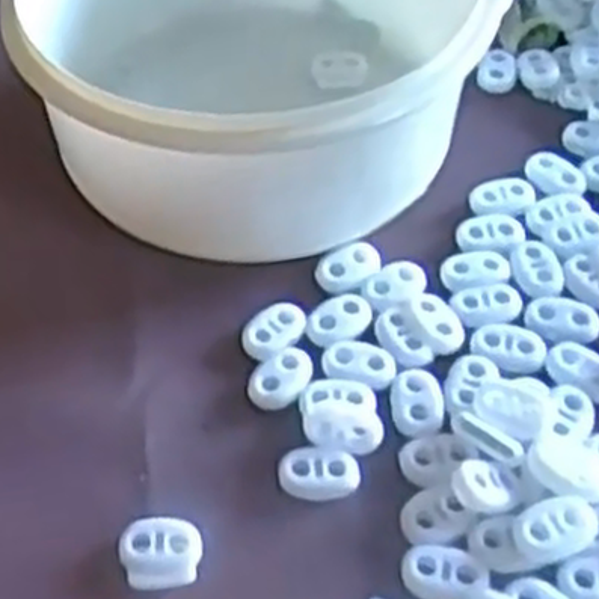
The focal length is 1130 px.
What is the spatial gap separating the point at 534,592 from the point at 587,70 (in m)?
0.21

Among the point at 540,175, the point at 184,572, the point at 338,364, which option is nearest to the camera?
the point at 184,572

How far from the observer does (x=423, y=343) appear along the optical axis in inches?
14.21

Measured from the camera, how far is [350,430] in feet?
1.12

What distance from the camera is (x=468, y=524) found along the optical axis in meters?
0.32

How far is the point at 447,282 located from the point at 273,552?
0.350 ft

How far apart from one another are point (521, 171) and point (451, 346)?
0.08 meters

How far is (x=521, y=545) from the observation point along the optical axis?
315mm

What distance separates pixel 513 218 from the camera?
15.42 inches

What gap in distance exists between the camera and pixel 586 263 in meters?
0.38

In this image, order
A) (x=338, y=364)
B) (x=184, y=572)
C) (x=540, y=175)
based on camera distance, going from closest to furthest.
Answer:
(x=184, y=572)
(x=338, y=364)
(x=540, y=175)

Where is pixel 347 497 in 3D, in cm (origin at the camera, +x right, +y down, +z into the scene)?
(1.3, 5.5, 33.2)

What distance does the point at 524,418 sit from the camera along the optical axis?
1.107 ft

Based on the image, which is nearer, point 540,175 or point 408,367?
point 408,367

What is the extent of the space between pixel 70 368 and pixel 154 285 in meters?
0.04

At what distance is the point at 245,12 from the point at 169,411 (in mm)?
184

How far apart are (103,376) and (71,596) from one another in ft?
0.23

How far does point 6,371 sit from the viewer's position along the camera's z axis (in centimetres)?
36.3

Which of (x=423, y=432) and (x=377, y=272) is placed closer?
(x=423, y=432)

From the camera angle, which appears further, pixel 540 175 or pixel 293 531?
pixel 540 175

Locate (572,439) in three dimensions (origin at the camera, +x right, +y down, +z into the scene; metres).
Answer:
(0.076, 0.038, 0.335)

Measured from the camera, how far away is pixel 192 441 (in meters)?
0.35

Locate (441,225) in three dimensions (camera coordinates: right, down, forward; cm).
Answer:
(4.8, -2.6, 39.3)
